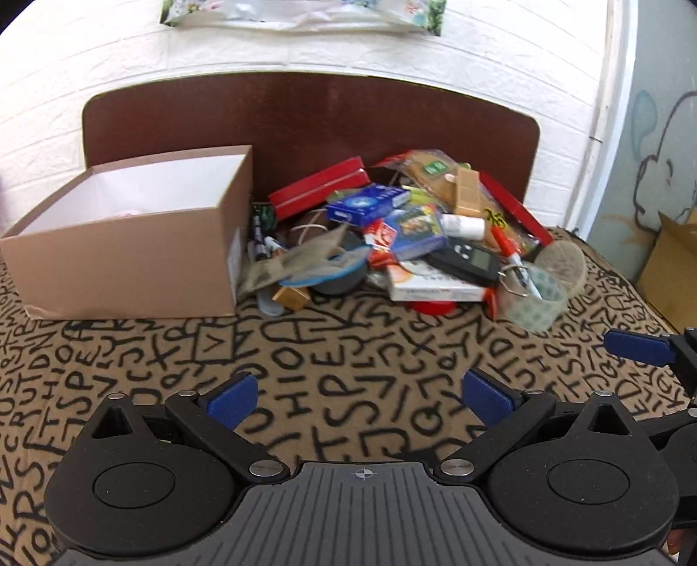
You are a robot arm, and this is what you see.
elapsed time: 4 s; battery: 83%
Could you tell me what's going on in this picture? A black gripper with blue pads reaches over a letter-patterned cloth where an open box sits beside a heap of assorted small items, in front of a dark headboard and a white brick wall.
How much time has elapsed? 4 s
Farther one, the box near (x=131, y=257) or the spot at (x=410, y=139)? the spot at (x=410, y=139)
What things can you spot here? An open cardboard box, a pile of small items, a patterned cloth, a dark headboard and a black gripper
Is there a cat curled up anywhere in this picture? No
Can you tell how far the letter-print cloth near (x=349, y=344) is from the camera? 12.1 inches
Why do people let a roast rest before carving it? Resting lets the juices settle back into the meat, so less runs out when it's cut.
